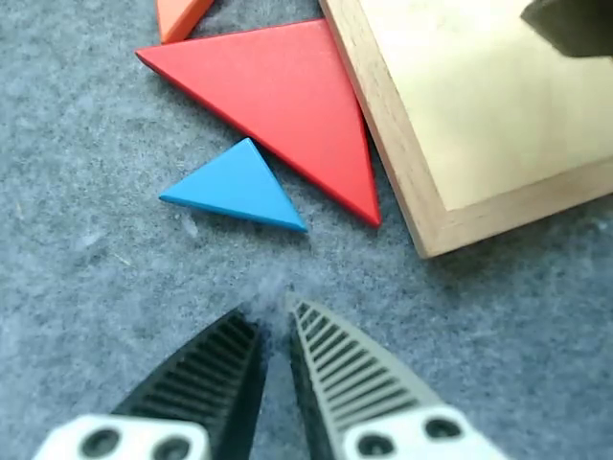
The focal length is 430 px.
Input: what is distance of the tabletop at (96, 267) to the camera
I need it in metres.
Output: 0.143
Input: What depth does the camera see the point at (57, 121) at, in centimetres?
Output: 15.0
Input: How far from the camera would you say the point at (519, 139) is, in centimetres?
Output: 13.2
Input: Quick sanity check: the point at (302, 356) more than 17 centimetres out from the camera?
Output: No
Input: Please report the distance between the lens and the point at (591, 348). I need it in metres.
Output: 0.125
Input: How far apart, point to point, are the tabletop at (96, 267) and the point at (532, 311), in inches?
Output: 5.4
